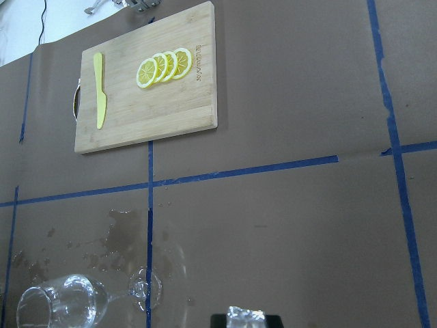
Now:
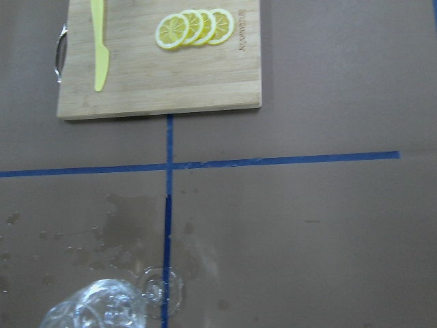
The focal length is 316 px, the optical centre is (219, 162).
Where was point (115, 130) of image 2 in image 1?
[113, 158]
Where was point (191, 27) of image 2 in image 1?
[159, 67]
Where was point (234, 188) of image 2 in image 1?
[198, 199]
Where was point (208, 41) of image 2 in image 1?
[173, 76]
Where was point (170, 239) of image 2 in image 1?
[151, 245]
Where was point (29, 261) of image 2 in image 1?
[61, 265]
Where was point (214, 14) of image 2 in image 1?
[176, 53]
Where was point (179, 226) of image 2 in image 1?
[158, 234]
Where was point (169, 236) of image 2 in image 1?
[151, 243]
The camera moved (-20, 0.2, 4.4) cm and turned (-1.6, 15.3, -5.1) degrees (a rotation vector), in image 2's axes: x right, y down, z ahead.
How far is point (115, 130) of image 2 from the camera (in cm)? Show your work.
Match in image 1: (113, 158)
Lens distortion: small
Corrected for the turn = (113, 158) rotated by (1.6, -15.3, 5.1) degrees = (8, 133)
Parallax in x = 8 - 115 = -107 px
Pixels from centre = 8 - 219 = -211 px
Depth = (focal length * move right - pixels from centre * move ahead) / parallax = (316 * (-20) - (-211) * 4.4) / (-107) = (-6320 - (-928.4)) / (-107) = -5391.6 / (-107) = 50.4 cm
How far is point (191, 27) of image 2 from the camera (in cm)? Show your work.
Match in image 1: (159, 67)
Lens distortion: small
Corrected for the turn = (159, 67) rotated by (1.6, -15.3, 5.1) degrees = (74, 39)
Parallax in x = 74 - 191 = -117 px
Pixels from centre = 74 - 219 = -145 px
Depth = (focal length * move right - pixels from centre * move ahead) / parallax = (316 * (-20) - (-145) * 4.4) / (-117) = (-6320 - (-638)) / (-117) = -5682 / (-117) = 48.6 cm
